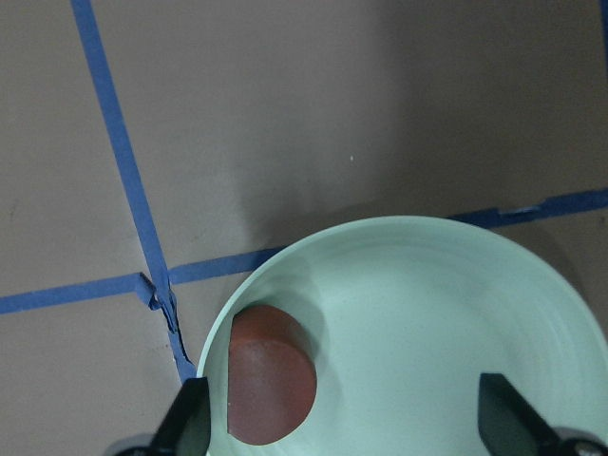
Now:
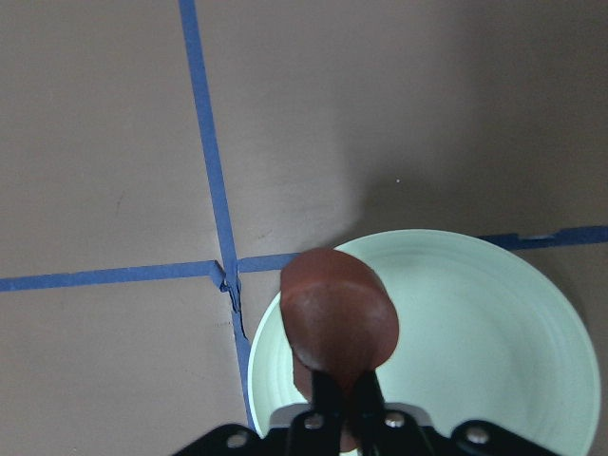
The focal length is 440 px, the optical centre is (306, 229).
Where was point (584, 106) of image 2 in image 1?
[564, 47]
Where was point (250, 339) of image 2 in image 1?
[194, 362]
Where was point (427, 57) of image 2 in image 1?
[372, 1]
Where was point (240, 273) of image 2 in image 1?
[173, 285]
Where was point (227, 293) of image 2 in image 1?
[160, 310]
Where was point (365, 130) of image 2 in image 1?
[306, 98]
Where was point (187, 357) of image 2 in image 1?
[121, 393]
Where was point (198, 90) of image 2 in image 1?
[94, 65]
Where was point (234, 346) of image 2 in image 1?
[175, 372]
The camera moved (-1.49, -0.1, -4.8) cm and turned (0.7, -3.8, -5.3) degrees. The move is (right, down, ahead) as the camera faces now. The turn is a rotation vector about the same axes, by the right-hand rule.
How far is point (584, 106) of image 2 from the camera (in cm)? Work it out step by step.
In image 1: (564, 47)
Lens distortion: small
Corrected for the turn = (564, 47) rotated by (-0.7, 3.8, 5.3) degrees = (620, 72)
Disparity in x = 620 - 584 = 36 px
Pixels from centre = 620 - 306 = 314 px
Depth = (focal length * move right - pixels from centre * move ahead) / disparity = (440 * (-1.49) - 314 * (-4.8)) / 36 = (-655.6 - (-1507.2)) / 36 = 851.6 / 36 = 23.7 cm
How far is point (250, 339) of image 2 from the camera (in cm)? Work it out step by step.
In image 1: (194, 362)
Lens distortion: small
Corrected for the turn = (194, 362) rotated by (-0.7, 3.8, 5.3) degrees = (212, 356)
Disparity in x = 212 - 250 = -38 px
Pixels from centre = 212 - 306 = -94 px
Depth = (focal length * move right - pixels from centre * move ahead) / disparity = (440 * (-1.49) - (-94) * (-4.8)) / (-38) = (-655.6 - 451.2) / (-38) = -1106.8 / (-38) = 29.1 cm
